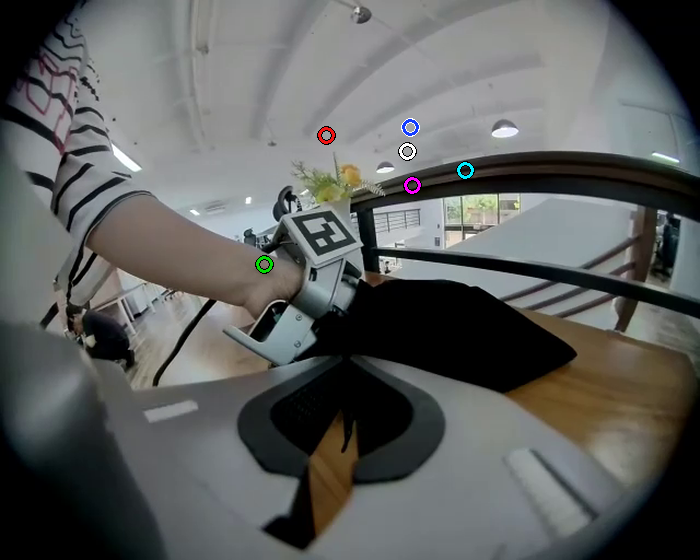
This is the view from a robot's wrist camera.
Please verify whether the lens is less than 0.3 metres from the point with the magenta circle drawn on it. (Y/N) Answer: N
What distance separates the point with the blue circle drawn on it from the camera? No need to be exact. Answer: Around 3.36 metres
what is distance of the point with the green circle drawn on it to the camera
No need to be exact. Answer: Around 0.14 metres
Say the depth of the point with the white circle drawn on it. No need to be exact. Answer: Around 4.33 metres
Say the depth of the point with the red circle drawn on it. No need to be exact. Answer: Around 3.80 metres
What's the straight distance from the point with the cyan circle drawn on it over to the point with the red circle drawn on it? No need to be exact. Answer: Around 5.19 metres
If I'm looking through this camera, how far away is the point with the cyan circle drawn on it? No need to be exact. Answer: Around 0.30 metres
